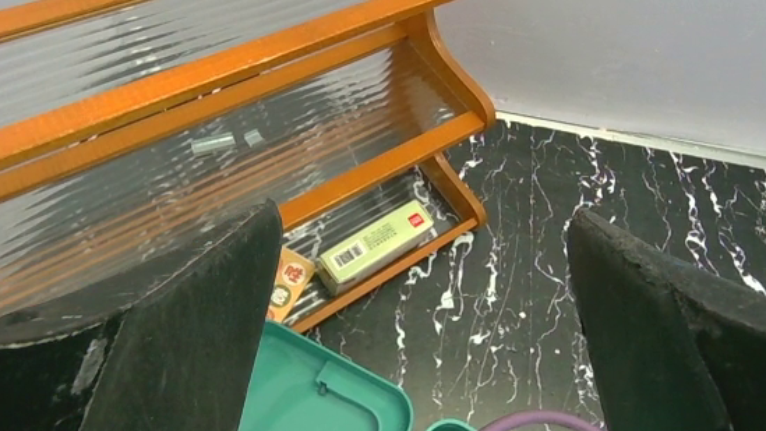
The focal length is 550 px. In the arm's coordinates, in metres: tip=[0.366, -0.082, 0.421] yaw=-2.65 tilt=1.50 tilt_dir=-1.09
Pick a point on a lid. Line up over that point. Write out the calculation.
Lid: at (324, 420)
Spot straight below the gripper: (347, 425)
Error right in the image: about -0.017 m
Error up in the image: about 0.004 m
Image right, in the arm's axes = (cos(yaw), sin(yaw)) = (cos(-2.65), sin(-2.65)) = (-0.882, -0.472)
Image up, in the arm's axes = (-sin(yaw), cos(yaw)) = (0.472, -0.882)
Move = error right * image right + error up * image up = -0.017 * (-0.882, -0.472) + 0.004 * (0.472, -0.882) = (0.017, 0.004) m
Goal = tip + move = (0.366, -0.082) + (0.017, 0.004) = (0.383, -0.078) m
Length of the move = sqrt(0.017^2 + 0.004^2) = 0.017 m
Lined up already (within 0.02 m)? 0.017 < 0.02, so yes
